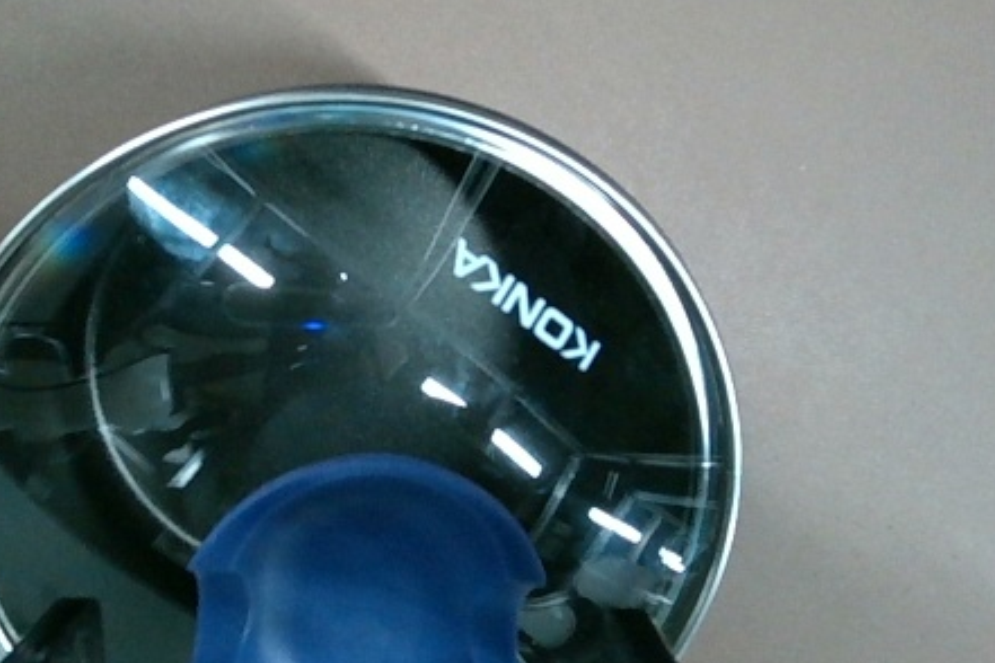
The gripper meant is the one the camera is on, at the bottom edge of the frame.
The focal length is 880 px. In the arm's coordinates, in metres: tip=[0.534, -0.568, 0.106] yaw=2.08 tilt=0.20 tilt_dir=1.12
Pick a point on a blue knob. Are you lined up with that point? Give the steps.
Blue knob: pixel (357, 623)
Spot straight below the gripper: (353, 658)
Error right in the picture ≈ 0.000 m
Error up in the picture ≈ 0.018 m
Picture right, in the arm's axes = (cos(yaw), sin(yaw)) = (cos(2.08), sin(2.08)) = (-0.487, 0.873)
Picture up, in the arm's axes = (-sin(yaw), cos(yaw)) = (-0.873, -0.487)
Move = error right * picture right + error up * picture up = 0.000 * (-0.487, 0.873) + 0.018 * (-0.873, -0.487) = (-0.016, -0.009) m
New position = tip + move = (0.534, -0.568) + (-0.016, -0.009) = (0.518, -0.577) m
Distance to move = sqrt((-0.016)^2 + (-0.009)^2) = 0.018 m
Lined up (within 0.02 m)? 0.018 < 0.02, so yes
